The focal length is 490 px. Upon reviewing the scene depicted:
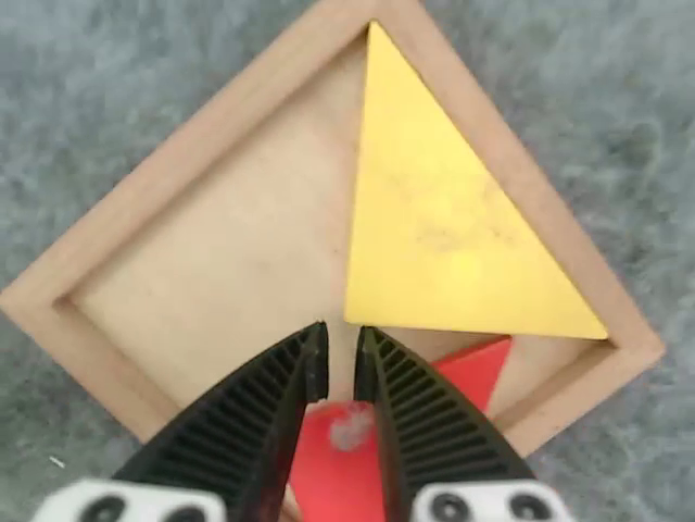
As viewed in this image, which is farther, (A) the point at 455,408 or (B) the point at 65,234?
(B) the point at 65,234

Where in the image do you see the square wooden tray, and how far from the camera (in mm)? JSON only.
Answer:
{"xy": [163, 174], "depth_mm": 115}

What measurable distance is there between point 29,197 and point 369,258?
86 millimetres

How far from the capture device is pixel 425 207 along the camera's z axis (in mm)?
118

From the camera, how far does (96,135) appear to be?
0.12 m

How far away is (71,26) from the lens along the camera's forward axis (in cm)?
11.4

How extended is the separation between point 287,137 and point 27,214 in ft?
0.22

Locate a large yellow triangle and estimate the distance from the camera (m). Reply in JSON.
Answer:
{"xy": [433, 240], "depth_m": 0.120}

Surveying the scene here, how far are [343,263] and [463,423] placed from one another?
0.172 feet

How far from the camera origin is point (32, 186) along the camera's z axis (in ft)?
0.40

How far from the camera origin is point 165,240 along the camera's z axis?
0.408 feet

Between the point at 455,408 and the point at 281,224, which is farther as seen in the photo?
the point at 281,224

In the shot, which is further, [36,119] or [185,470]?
[36,119]

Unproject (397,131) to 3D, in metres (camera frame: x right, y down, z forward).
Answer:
(0.009, -0.030, 0.114)

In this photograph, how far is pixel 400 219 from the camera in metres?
0.12

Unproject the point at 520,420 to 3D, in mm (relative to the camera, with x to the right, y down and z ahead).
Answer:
(44, 43, 134)

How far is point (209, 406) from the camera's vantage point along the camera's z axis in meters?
0.09

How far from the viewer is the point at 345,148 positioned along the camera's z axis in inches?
4.74

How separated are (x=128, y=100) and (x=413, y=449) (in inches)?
4.00
